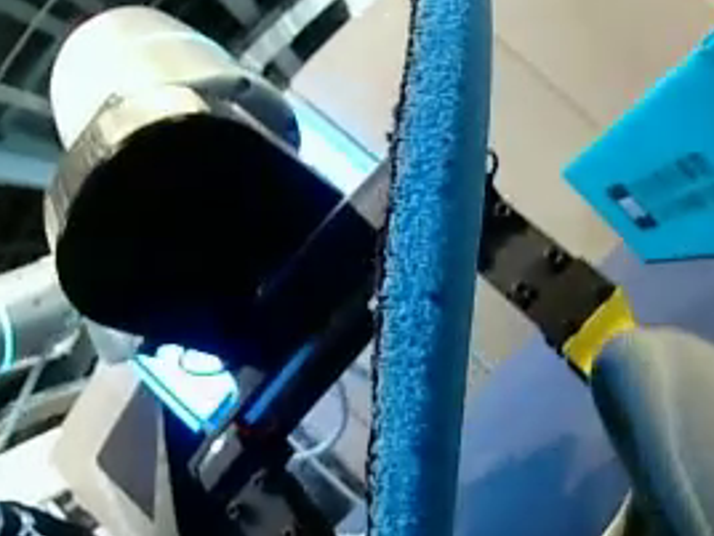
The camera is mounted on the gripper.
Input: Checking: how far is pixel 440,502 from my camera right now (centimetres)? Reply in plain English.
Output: 6cm.
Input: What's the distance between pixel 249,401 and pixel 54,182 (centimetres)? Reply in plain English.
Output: approx 9cm
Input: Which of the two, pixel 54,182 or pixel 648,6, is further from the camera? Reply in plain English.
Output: Pixel 648,6 is deeper.
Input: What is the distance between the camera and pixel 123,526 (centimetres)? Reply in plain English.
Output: Roughly 252cm.
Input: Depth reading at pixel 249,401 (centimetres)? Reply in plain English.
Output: Estimated at 18cm.
